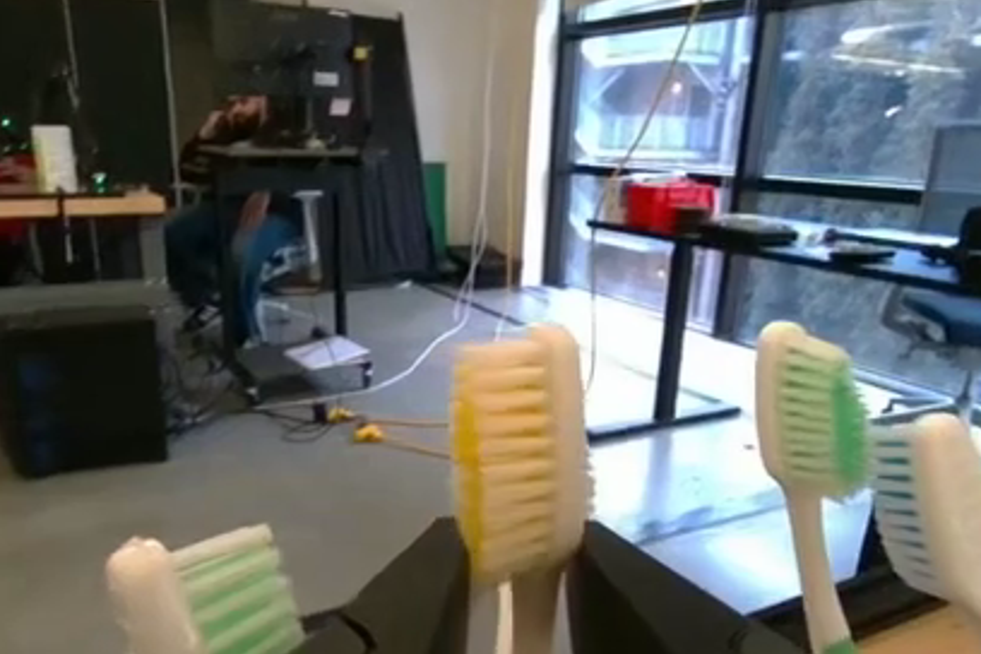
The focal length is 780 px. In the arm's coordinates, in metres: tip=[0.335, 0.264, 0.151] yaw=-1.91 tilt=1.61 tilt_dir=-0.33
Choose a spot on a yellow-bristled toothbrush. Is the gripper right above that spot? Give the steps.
Yellow-bristled toothbrush: at (520, 491)
Where the gripper would land: (514, 552)
Gap right in the picture ~ -0.001 m
Gap up in the picture ~ -0.010 m, ignoring height (the point only appears above the landing spot because of the viewpoint)
Picture right, in the arm's axes = (cos(yaw), sin(yaw)) = (cos(-1.91), sin(-1.91)) = (-0.333, -0.943)
Picture up, in the arm's axes = (-sin(yaw), cos(yaw)) = (0.943, -0.333)
Move = gap right * picture right + gap up * picture up = -0.001 * (-0.333, -0.943) + (-0.010) * (0.943, -0.333) = (-0.009, 0.004) m
New position = tip + move = (0.335, 0.264) + (-0.009, 0.004) = (0.326, 0.268) m
Length of the move = sqrt((-0.009)**2 + 0.004**2) = 0.010 m
Lined up (within 0.02 m)? 0.010 < 0.02, so yes
